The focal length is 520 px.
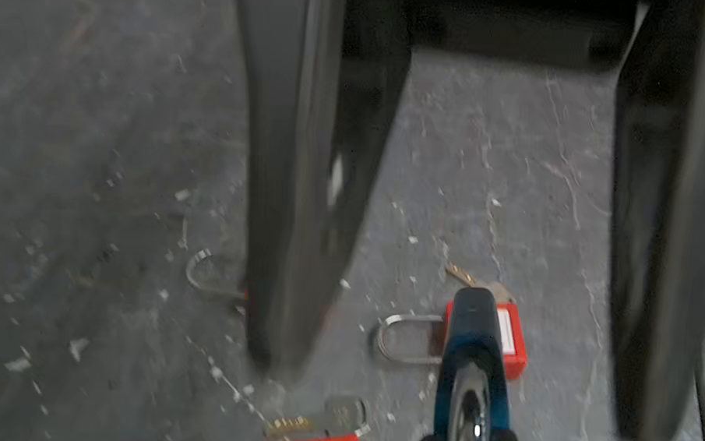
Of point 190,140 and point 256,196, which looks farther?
point 190,140

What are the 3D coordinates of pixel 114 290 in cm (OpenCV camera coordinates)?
(-13.3, 3.6, 34.7)

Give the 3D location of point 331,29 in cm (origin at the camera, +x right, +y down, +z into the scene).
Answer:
(-0.2, -2.4, 7.0)

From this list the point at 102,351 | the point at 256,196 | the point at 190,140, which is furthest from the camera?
the point at 190,140

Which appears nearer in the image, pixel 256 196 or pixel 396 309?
pixel 256 196

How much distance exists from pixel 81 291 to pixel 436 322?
0.675 ft

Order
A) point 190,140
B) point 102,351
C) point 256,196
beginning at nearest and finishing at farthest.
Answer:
point 256,196 < point 102,351 < point 190,140

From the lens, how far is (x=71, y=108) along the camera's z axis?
0.45 m

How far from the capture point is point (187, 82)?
0.48 m

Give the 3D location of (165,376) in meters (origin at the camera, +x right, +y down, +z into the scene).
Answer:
(-0.094, 0.075, 0.312)

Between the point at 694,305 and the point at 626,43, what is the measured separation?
0.07 m

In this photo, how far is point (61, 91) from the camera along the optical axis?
1.522ft

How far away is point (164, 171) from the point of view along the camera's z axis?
1.349 ft

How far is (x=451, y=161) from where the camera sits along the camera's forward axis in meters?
0.43

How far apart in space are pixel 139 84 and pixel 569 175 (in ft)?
1.21

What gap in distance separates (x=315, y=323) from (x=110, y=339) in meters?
0.27

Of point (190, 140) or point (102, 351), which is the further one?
point (190, 140)

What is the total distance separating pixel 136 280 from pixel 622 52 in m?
0.31

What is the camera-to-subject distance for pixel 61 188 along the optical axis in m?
0.40

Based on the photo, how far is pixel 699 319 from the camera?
0.182 feet

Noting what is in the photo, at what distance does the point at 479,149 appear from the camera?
1.469ft

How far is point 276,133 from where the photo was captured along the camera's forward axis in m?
0.07
